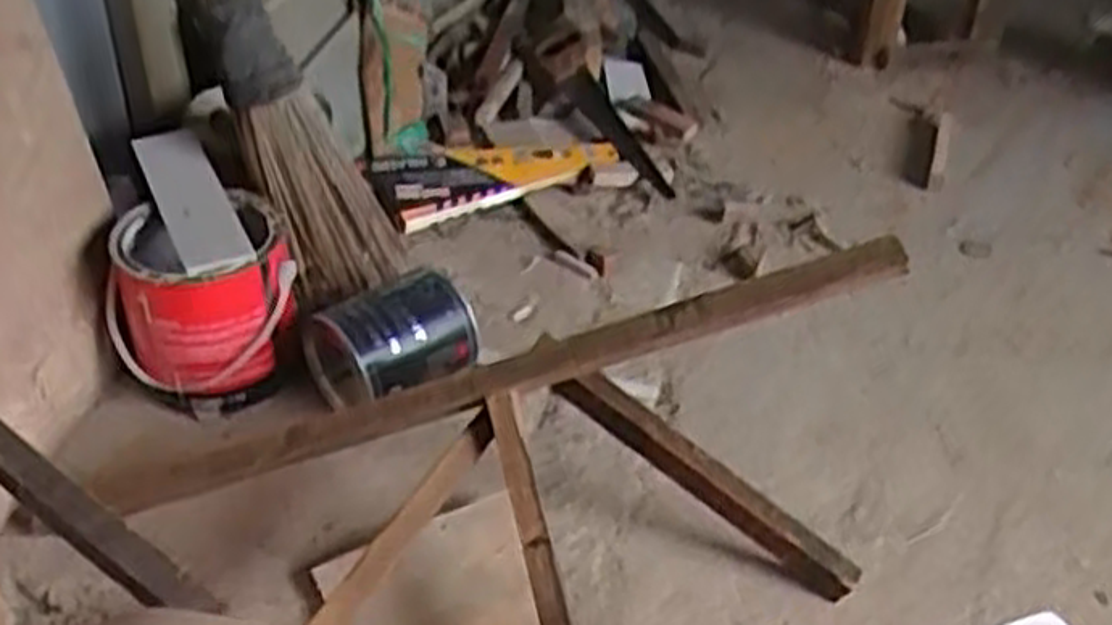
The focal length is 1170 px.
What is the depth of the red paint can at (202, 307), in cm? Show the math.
Endpoints: (229, 188), (227, 393)
Real span ≈ 19.1 cm
Span in the image = sqrt((229 - 227)^2 + (393 - 188)^2) = 205 px
Depth = focal length * real span / span in the image = 1170 * 19.1 / 205 = 109.0 cm
